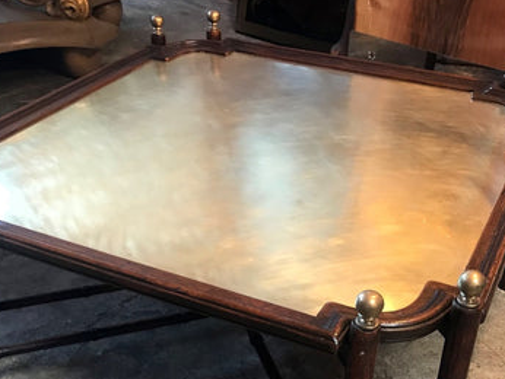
Query: What is the distance between the camera and the brass hardware near (368, 309)?
Result: I'd say 140 cm.
Query: What is the distance between the camera and point (133, 131)?
Result: I'd say 200 cm.
Query: What is the distance between the camera and point (496, 91)?
Result: I'd say 214 cm.
